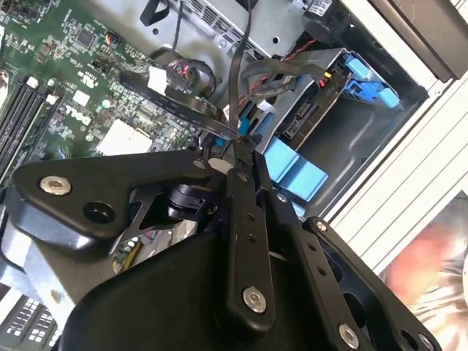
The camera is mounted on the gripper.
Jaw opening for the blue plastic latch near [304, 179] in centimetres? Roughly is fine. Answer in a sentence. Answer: The real-world width of the blue plastic latch near [304, 179] is close to 3 cm.
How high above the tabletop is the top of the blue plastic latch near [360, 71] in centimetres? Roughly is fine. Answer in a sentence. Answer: The top of the blue plastic latch near [360, 71] is 15 cm above the tabletop.
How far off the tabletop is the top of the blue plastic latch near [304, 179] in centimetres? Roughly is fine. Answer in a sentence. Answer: Measured up from the tabletop, the highest point of the blue plastic latch near [304, 179] is at 15 cm.
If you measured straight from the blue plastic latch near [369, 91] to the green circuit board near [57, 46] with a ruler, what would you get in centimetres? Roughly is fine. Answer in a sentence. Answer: The vector from the blue plastic latch near [369, 91] to the green circuit board near [57, 46] has a length of 29 cm.
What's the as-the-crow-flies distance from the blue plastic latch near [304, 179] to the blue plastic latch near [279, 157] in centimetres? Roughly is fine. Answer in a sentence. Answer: Going straight from the blue plastic latch near [304, 179] to the blue plastic latch near [279, 157] covers 3 cm.
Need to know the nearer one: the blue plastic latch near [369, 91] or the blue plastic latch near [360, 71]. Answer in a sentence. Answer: Comparing how far the blue plastic latch near [369, 91] and the blue plastic latch near [360, 71] are from the camera, the nearer is the blue plastic latch near [360, 71].
